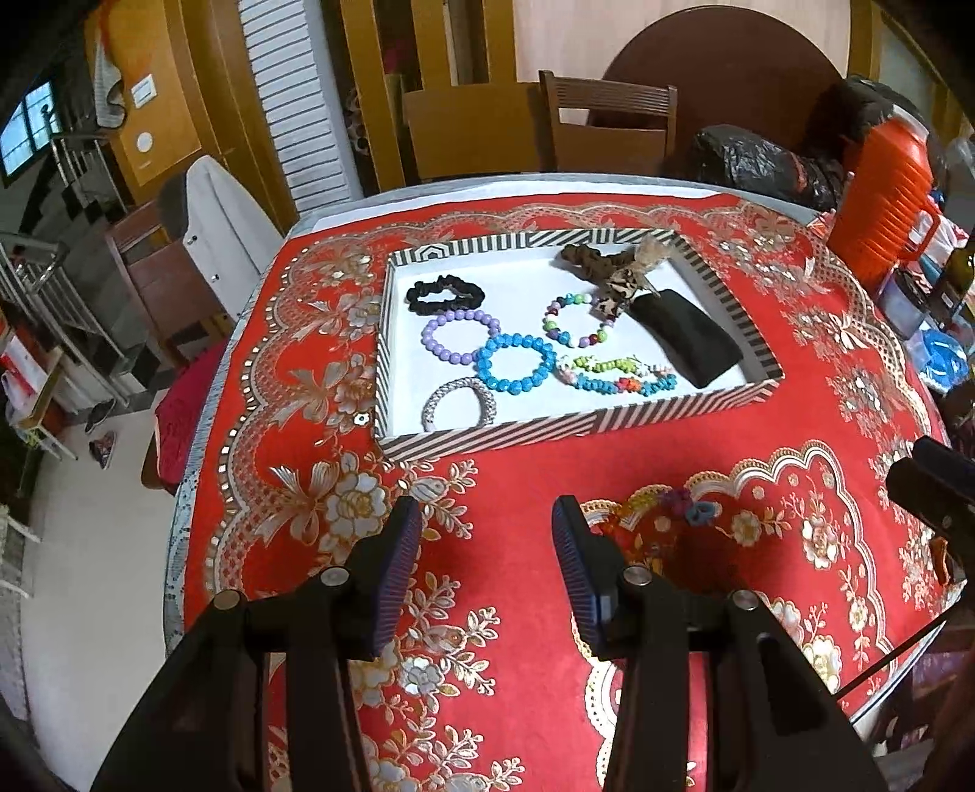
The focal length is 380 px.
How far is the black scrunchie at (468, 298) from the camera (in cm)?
37.0
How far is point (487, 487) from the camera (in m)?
0.25
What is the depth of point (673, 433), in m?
0.27
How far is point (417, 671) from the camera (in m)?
0.18
